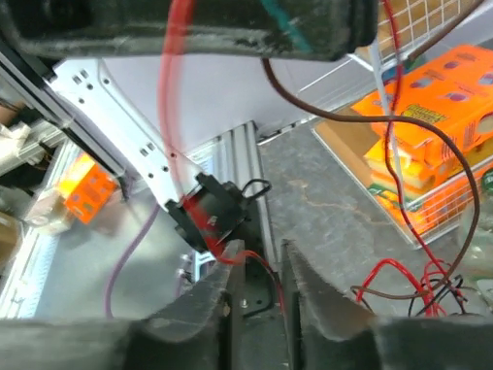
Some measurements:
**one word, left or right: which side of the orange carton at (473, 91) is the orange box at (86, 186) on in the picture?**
Left

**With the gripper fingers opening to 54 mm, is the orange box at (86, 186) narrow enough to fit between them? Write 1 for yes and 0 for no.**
0

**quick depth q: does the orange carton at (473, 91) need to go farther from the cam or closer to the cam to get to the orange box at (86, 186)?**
Farther

